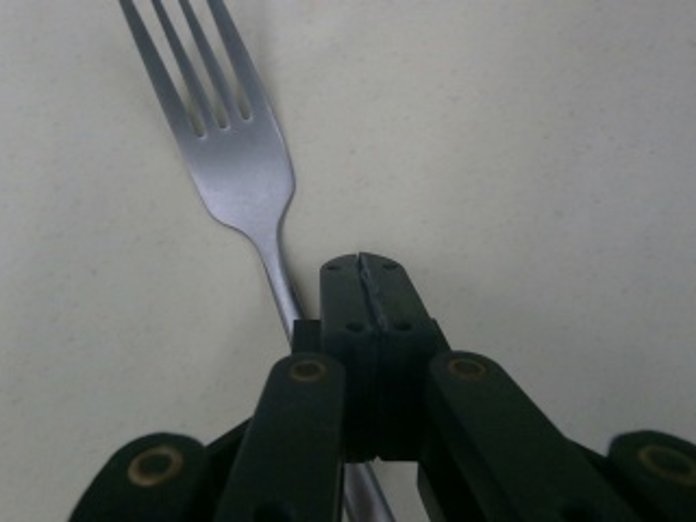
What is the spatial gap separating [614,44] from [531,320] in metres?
0.071

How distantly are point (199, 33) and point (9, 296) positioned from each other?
0.081 meters

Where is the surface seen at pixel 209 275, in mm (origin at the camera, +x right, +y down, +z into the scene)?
(-35, 4, 116)

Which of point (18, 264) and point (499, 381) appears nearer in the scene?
point (499, 381)

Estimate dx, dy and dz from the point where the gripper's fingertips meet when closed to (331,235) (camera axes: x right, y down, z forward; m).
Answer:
(-0.007, -0.014, 0.003)

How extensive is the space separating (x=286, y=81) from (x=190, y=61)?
25 mm

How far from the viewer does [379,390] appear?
0.077 meters

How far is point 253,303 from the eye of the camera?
0.379ft

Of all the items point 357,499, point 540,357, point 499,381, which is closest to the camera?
point 499,381

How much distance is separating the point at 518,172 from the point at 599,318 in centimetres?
3.9

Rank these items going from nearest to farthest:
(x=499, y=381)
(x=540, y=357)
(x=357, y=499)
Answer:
(x=499, y=381) → (x=357, y=499) → (x=540, y=357)

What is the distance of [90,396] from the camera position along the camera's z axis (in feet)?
0.374

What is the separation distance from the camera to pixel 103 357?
0.115 metres

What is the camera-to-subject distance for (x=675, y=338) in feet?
0.376

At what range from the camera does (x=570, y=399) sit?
11.5cm

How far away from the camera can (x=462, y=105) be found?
11.9 centimetres

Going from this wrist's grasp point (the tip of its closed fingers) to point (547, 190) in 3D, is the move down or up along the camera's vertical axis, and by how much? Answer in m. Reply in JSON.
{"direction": "up", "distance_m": 0.025}

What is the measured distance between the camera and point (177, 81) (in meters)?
0.119

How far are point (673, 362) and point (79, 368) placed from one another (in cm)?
14.3

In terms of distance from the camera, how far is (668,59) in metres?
0.119

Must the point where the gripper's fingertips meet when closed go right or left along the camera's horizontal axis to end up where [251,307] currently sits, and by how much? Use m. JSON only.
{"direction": "left", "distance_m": 0.027}

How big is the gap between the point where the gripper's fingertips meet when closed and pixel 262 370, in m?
0.031

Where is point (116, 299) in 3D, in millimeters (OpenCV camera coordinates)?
(-58, 10, 115)

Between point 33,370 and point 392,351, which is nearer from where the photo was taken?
point 392,351

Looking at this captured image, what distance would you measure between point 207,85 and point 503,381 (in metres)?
0.096

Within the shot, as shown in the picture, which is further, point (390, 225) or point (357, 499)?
point (390, 225)

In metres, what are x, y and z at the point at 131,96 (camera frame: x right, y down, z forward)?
(-0.056, -0.043, 0.119)
